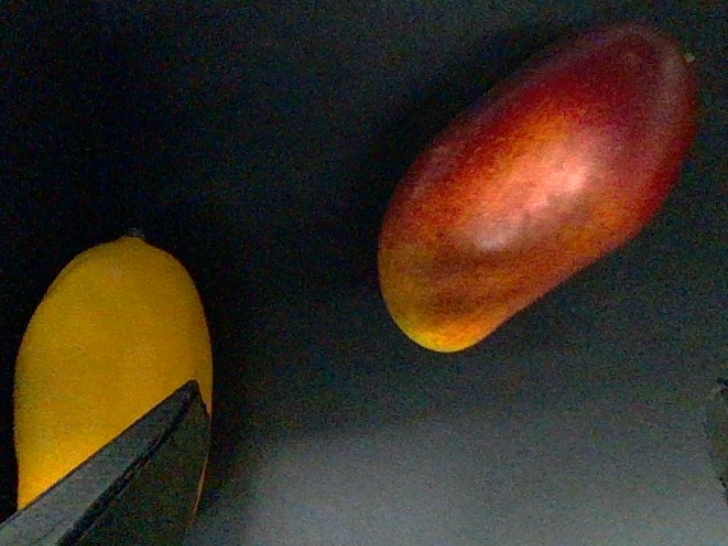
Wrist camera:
Q: Depth-wise, which is further back, the mango located at x=537, y=186 or the surface at x=379, y=457?
A: surface at x=379, y=457
Q: Give the depth of the surface at x=292, y=283 relative to the camera. I need it in centimeters. Round it. Leave out the unit.
A: 23
Q: From the camera's viewpoint, is the surface at x=221, y=146 closer in than the surface at x=344, y=469? Write 1 for yes and 0 for no.
A: 0
Q: How much is the distance from the surface at x=508, y=373 to the mango located at x=537, y=186 in centimeters? Round it. Leave out the unit.
A: 8
Q: Estimate the camera's range to the surface at x=365, y=472. I need it in centimeters. Round it. Leave out the unit.
A: 21
Q: Please report the distance between the lens and the surface at x=508, y=373. I need it in centimeters. Round it. Leave out the unit.
A: 21
